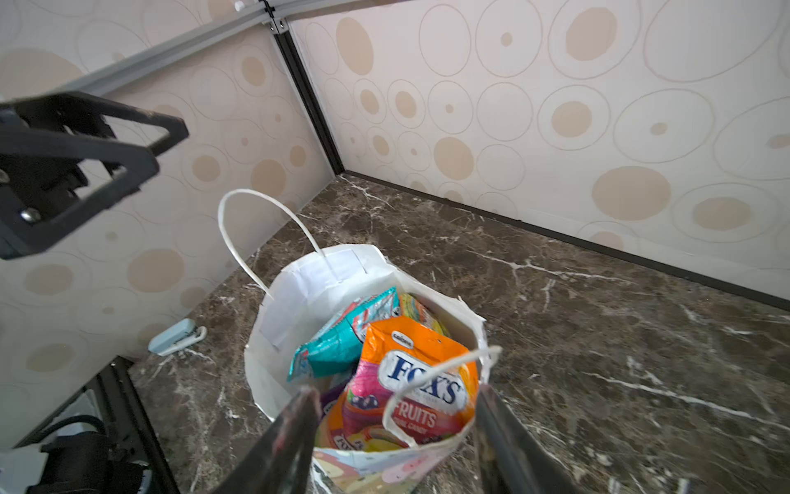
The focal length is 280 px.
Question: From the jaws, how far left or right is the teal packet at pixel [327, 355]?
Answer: Approximately 63 mm left.

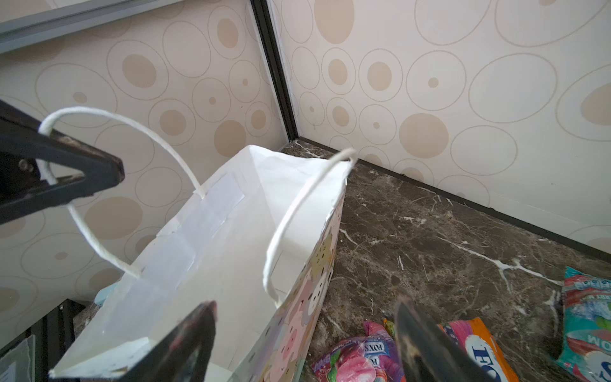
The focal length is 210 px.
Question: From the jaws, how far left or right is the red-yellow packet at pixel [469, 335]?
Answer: Approximately 228 mm right.

